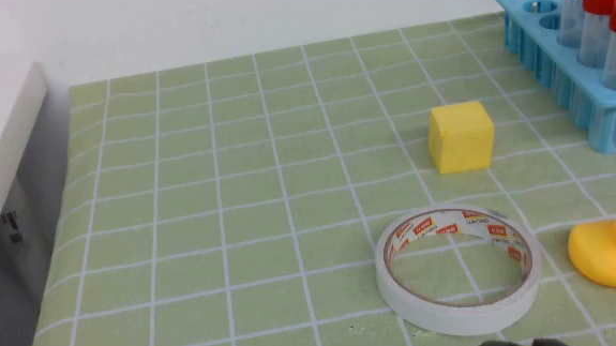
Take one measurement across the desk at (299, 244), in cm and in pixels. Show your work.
Real size: about 36.1 cm
Edge pixels: (56, 244), (564, 244)
Apparent size = 564 - 56 = 508 px
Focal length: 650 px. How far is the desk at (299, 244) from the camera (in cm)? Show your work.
Distance from the camera = focal length * real size / apparent size = 650 * 36.1 / 508 = 46.2 cm
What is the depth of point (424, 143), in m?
0.533
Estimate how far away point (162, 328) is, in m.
0.414
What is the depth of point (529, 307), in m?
0.384
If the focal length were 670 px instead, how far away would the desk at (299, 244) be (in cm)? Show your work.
Distance from the camera = focal length * real size / apparent size = 670 * 36.1 / 508 = 47.6 cm
